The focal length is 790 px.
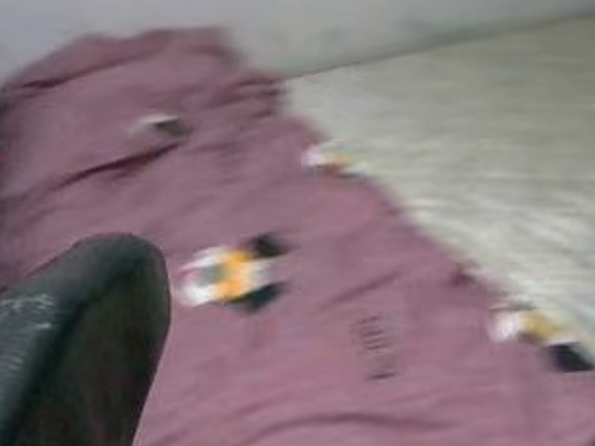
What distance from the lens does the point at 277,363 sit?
2.336 feet

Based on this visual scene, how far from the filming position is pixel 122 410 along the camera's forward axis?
9.0 cm

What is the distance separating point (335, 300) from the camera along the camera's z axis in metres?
0.787

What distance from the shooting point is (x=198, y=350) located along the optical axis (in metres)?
0.752

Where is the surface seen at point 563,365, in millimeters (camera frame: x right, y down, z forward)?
(225, 121, 649)

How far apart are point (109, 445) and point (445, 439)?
1.793 ft

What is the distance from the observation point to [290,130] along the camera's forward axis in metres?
1.197

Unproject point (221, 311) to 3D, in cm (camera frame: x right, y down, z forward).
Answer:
(-7.6, 9.0, 80.5)

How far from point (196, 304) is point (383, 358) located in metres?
0.224

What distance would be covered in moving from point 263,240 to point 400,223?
0.160 m

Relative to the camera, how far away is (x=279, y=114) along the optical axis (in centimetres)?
125.8

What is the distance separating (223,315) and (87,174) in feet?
1.244

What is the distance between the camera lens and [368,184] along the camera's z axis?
1.020 m

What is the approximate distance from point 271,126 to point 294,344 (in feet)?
1.784

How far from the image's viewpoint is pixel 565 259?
82.5 centimetres

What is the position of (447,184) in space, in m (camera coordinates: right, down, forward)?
(0.198, -0.051, 1.027)

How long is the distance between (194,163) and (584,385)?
653mm

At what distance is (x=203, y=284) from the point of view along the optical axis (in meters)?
0.848
